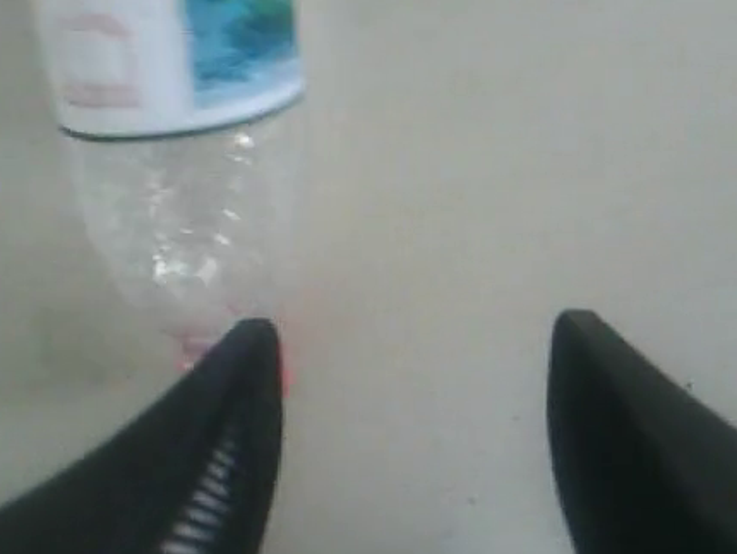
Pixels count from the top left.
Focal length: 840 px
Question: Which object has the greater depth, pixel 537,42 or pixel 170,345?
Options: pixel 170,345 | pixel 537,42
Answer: pixel 170,345

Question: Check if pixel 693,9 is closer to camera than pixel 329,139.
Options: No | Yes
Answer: Yes

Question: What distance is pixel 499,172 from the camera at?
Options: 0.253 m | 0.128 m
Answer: 0.253 m

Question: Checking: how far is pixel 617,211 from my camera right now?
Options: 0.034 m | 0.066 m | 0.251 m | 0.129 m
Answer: 0.251 m

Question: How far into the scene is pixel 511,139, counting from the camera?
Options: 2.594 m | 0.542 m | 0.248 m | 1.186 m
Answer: 0.248 m

